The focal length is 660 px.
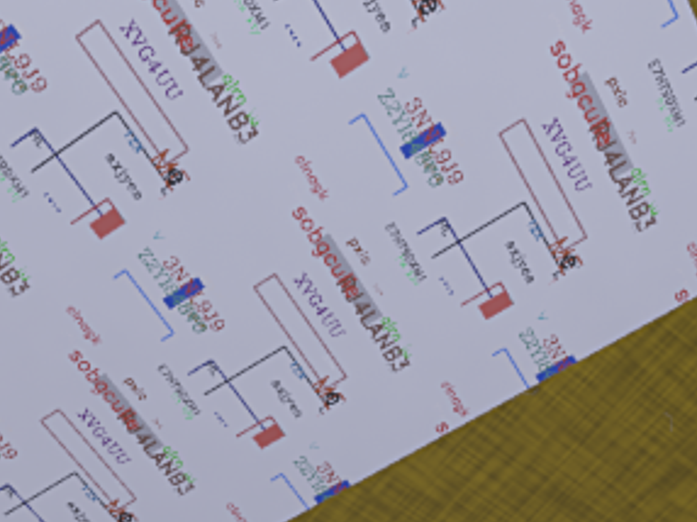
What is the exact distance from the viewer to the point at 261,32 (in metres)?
0.162

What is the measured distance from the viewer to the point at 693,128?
17.1 centimetres

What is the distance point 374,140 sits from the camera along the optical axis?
170 millimetres

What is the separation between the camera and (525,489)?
19.9 centimetres

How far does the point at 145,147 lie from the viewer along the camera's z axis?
0.168 m

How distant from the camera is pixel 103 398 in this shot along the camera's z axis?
7.36 inches

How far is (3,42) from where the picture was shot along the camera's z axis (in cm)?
16.1

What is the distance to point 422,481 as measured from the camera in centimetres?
19.7
